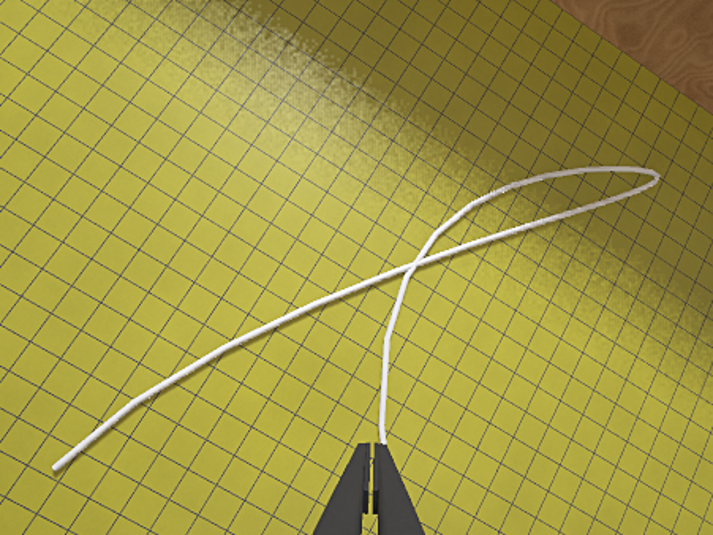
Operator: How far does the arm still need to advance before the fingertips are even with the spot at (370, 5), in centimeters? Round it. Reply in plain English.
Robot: 21 cm in the pointing direction.
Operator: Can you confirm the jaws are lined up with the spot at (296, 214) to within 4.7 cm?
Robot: no
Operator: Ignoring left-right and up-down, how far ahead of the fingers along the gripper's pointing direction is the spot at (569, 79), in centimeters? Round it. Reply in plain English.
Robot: It's 23 cm.
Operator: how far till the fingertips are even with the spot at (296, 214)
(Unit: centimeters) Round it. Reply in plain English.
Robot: 16 cm ahead.
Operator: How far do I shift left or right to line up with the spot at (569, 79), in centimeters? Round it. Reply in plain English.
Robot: 15 cm right, roughly.
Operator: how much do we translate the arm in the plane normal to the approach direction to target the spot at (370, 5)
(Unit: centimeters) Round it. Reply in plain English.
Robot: Roughly 0 cm left and 23 cm up.
